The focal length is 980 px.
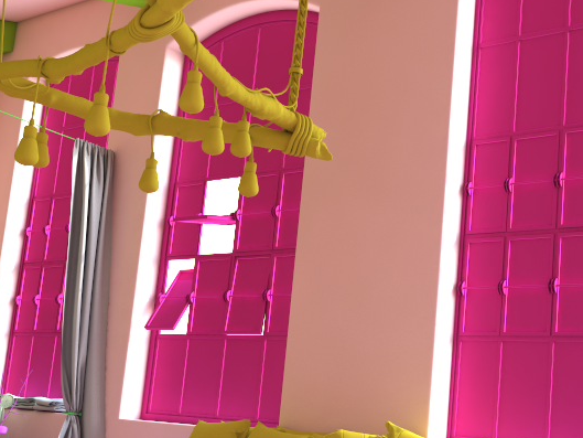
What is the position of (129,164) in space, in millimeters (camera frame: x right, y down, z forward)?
(-1230, -408, 7537)

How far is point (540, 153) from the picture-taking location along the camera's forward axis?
5504mm

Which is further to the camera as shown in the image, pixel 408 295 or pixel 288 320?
pixel 288 320

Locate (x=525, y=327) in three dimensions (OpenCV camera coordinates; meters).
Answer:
(1.29, 0.59, 5.31)

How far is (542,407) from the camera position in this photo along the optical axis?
5.14 meters

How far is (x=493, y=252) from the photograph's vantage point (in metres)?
5.56

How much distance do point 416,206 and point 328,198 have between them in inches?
26.4

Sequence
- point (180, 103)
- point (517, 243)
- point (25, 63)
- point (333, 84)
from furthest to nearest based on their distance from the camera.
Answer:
point (333, 84), point (517, 243), point (25, 63), point (180, 103)

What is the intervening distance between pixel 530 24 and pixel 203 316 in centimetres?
300

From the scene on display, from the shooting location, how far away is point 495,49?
5.87 metres

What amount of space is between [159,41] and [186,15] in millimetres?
318

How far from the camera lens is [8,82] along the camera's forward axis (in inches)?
190

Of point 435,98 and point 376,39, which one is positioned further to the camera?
point 376,39

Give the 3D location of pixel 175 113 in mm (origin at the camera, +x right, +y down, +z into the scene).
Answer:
(-886, -810, 7605)

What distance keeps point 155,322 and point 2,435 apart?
1777mm

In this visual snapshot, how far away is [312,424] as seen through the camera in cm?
584

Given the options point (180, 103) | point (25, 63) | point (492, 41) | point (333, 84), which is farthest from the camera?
point (333, 84)

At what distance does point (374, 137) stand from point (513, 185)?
0.95 meters

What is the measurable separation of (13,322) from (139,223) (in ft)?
6.09

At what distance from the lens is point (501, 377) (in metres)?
5.34

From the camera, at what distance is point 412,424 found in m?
5.39

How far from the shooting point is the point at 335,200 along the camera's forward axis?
6.13 metres

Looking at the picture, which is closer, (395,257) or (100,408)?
(395,257)
